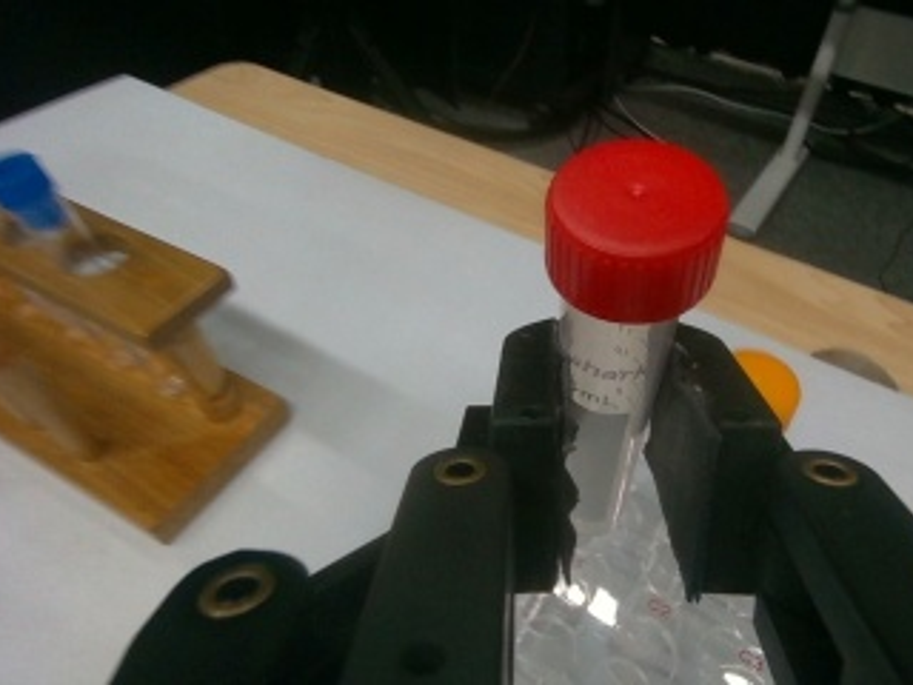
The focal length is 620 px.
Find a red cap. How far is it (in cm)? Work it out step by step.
Pixel: (637, 198)
Opposite edges: (632, 322), (642, 142)
Size in pixels = √((642 - 632)² + (322 - 142)²) = 180 px
Physical size ≈ 2.1 cm
Depth = focal length × physical size / size in pixels = 620 × 2.1 / 180 = 7.2 cm
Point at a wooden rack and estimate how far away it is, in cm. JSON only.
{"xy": [84, 372], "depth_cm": 26.3}
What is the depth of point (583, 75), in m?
1.573
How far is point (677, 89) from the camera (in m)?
1.834
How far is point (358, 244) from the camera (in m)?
0.352
